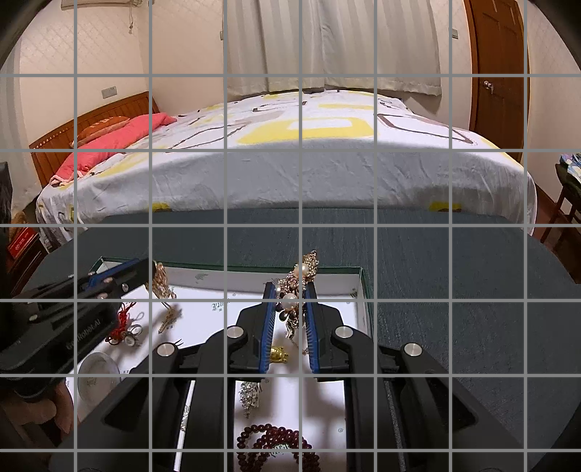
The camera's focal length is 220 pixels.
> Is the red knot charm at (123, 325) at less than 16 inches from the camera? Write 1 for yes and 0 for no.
1
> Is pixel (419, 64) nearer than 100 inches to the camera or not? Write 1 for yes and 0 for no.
1
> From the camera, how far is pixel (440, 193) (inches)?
The camera is 12.2 inches from pixel (440, 193).
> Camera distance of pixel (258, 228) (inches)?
Pixel (258, 228) sits about 12.9 inches away.
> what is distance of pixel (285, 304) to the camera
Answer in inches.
Approximately 4.4 inches.
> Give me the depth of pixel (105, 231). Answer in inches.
15.3 inches, roughly.
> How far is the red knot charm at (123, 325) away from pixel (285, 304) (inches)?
About 7.6 inches, straight-line.
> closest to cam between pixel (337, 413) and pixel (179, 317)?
Pixel (337, 413), it seems.
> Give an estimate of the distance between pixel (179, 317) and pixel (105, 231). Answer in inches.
Roughly 15.2 inches in a straight line.
